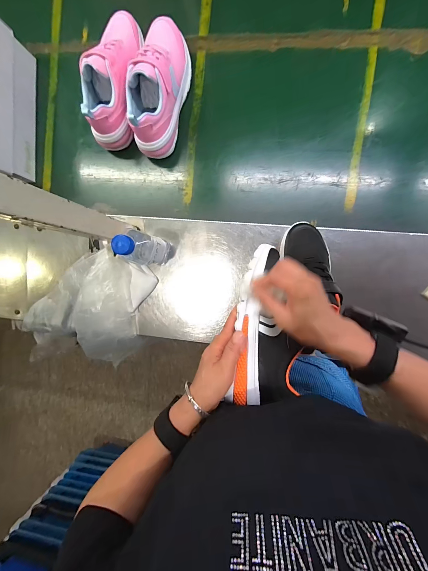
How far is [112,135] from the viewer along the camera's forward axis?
1.660 ft

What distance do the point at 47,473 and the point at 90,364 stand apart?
74.9cm

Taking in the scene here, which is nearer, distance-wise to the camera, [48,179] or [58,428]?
[48,179]

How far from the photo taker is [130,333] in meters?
0.546

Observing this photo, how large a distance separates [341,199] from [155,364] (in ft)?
3.753

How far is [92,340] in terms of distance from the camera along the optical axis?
546mm

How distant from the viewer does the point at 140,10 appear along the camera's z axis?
0.750 metres

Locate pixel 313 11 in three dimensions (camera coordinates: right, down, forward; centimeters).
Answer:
(20.1, -55.6, 49.3)

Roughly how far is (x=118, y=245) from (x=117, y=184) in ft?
0.865

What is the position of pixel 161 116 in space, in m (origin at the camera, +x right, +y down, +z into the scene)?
(-0.102, -0.325, 0.467)

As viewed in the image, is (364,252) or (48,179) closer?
(364,252)

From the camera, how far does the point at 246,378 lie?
1.017 ft

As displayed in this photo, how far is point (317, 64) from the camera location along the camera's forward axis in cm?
49.0

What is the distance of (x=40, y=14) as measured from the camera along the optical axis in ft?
2.309

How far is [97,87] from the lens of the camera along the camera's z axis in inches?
19.30

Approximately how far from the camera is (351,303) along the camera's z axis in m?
0.474

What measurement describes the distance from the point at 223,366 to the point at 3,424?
1.881 metres

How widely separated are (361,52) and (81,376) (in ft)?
5.281

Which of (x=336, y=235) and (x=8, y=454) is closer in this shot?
(x=336, y=235)

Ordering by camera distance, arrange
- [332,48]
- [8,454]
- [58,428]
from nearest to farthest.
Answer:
[332,48]
[58,428]
[8,454]

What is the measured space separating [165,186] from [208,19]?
359 millimetres

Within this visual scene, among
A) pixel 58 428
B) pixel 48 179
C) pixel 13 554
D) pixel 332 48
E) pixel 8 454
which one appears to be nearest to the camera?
pixel 332 48

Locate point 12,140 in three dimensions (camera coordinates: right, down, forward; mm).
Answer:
(-429, -309, 517)
